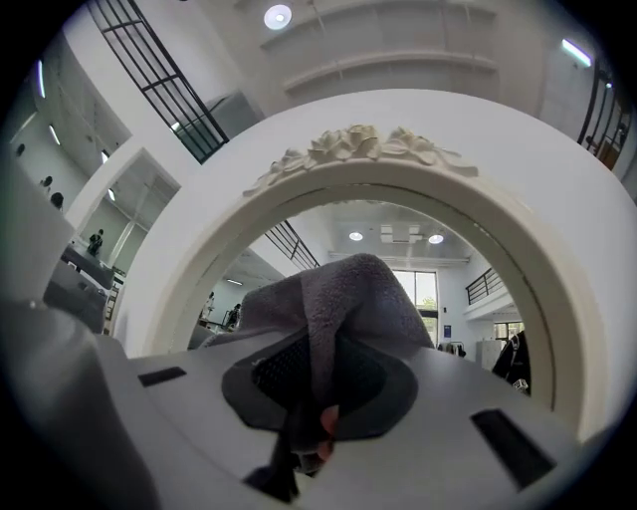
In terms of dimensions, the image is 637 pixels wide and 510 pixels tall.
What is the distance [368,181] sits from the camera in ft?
0.60

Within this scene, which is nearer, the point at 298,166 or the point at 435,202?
the point at 435,202

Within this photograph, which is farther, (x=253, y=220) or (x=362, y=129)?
(x=253, y=220)

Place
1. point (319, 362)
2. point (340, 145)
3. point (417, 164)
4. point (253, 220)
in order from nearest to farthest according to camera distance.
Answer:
point (319, 362) → point (417, 164) → point (340, 145) → point (253, 220)

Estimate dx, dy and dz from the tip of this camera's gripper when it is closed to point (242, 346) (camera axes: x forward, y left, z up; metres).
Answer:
(-0.040, 0.035, 0.004)

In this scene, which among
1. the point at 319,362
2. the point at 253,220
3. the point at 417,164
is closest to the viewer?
the point at 319,362

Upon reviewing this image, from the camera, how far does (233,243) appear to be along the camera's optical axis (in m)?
0.23

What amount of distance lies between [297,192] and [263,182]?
0.06 meters

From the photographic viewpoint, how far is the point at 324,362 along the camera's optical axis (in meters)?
0.09

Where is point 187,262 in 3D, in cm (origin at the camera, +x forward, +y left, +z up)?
(18.7, 20.8, -1.3)

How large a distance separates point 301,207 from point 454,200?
0.21 meters

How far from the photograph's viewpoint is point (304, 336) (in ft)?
0.28

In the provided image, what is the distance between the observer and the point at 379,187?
18.3 cm

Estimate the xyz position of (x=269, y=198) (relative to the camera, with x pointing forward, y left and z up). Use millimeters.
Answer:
(212, 80, 83)

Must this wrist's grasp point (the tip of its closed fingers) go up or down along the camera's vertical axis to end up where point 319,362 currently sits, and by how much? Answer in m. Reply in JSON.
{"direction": "down", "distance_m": 0.023}

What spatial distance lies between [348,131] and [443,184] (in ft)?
0.45

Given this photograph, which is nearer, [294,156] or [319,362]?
[319,362]

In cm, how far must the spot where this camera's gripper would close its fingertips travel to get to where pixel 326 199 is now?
18.3

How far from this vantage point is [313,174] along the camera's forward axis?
19.4 centimetres

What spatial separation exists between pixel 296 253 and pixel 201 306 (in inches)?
163.55

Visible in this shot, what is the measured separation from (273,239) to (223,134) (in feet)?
7.67

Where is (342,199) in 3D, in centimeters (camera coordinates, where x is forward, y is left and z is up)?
(21.9, -3.1, 8.2)

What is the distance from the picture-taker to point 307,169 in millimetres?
191

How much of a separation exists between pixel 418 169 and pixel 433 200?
0.127 ft

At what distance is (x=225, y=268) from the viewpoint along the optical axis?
0.779ft

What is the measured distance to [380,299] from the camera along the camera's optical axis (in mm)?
82

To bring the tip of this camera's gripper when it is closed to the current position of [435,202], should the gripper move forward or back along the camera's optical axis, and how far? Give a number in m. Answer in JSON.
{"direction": "forward", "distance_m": 0.034}
